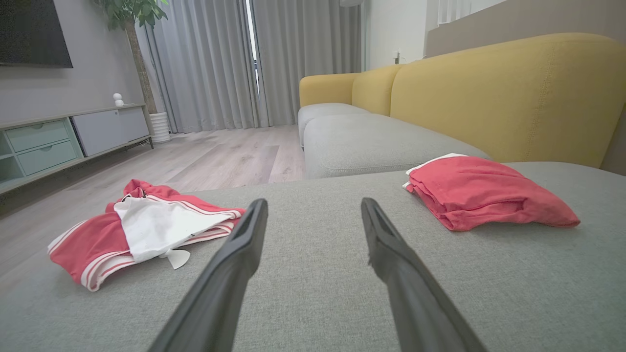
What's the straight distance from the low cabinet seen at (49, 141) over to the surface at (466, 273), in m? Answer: 2.4
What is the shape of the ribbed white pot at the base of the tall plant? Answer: Roughly cylindrical
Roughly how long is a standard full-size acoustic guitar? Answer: A standard full-size acoustic guitar is about one metre long.
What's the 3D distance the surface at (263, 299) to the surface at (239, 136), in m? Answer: 3.1
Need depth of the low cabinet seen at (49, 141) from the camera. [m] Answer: 1.5
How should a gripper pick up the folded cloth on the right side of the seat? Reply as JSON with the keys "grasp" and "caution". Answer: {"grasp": "pinch through all the folded layers from the side", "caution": "lift slowly so it does not unfold"}
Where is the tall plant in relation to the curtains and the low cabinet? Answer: The plant stands next to the curtains, just beyond the far end of the low cabinet.
